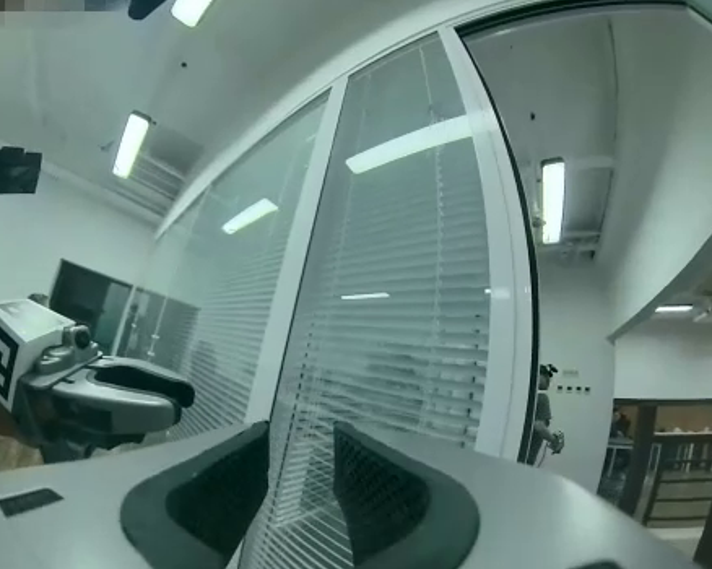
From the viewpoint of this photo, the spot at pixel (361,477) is 83 mm away.
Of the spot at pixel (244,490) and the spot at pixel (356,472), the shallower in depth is the spot at pixel (244,490).
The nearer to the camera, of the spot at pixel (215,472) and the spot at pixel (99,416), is the spot at pixel (215,472).
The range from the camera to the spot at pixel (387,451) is 79 mm.
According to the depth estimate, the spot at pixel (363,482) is 81 mm from the camera.
